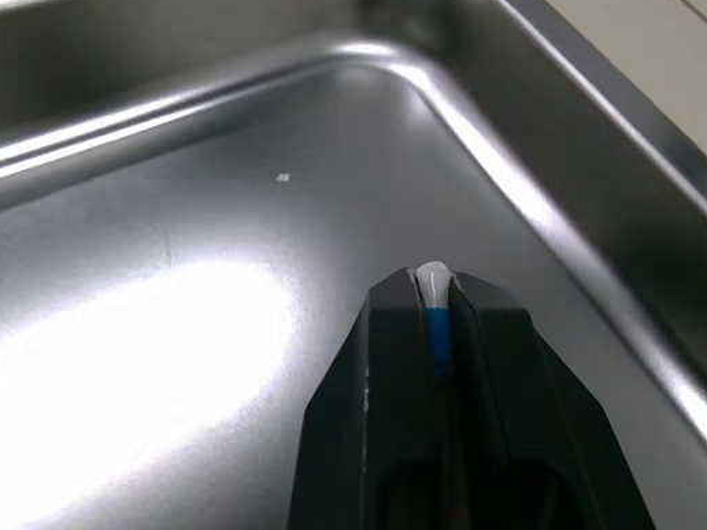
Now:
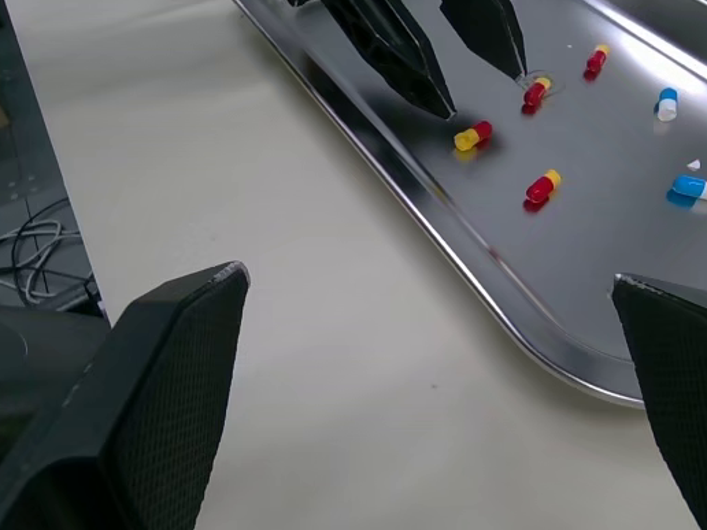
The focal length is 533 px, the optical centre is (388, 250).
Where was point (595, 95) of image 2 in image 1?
out of view
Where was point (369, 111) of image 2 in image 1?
out of view
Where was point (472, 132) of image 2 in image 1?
out of view
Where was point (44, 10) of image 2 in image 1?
out of view
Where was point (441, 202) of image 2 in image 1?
out of view
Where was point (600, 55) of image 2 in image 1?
out of view
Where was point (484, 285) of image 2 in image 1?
out of view
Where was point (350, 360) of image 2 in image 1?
out of view
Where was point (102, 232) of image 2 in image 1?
out of view
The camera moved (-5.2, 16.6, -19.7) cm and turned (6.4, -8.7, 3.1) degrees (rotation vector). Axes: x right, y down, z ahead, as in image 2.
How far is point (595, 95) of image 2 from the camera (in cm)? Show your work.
Match in image 1: out of view, so can't triangulate
Estimated depth ≈ 26.0 cm
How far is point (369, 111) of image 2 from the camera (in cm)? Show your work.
Match in image 1: out of view, so can't triangulate
Estimated depth ≈ 24.8 cm
